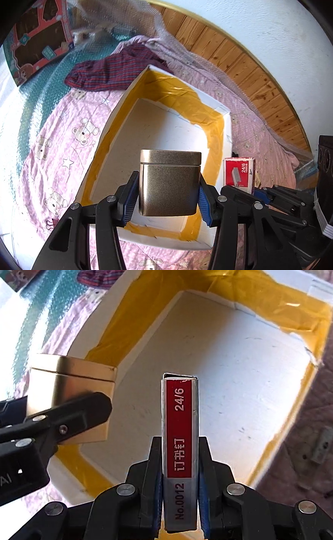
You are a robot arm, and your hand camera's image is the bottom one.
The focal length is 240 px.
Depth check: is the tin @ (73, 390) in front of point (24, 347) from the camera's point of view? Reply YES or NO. YES
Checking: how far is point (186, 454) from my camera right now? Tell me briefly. Estimated at 0.095 meters.
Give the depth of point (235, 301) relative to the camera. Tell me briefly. Roughly 0.295 meters.
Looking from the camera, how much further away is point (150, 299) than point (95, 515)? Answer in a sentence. It's 0.232 meters deeper.
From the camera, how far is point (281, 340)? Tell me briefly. Looks like 0.283 meters.
